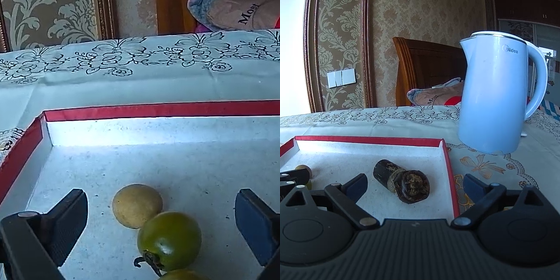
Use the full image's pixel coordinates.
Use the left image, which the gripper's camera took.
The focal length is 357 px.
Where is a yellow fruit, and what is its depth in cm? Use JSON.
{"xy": [137, 206], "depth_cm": 20.8}
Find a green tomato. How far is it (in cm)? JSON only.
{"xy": [169, 240], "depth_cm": 17.8}
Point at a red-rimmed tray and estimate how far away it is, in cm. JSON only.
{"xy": [266, 107], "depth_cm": 28.5}
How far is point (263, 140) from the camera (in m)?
0.289
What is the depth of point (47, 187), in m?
0.256
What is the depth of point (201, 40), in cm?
52.9
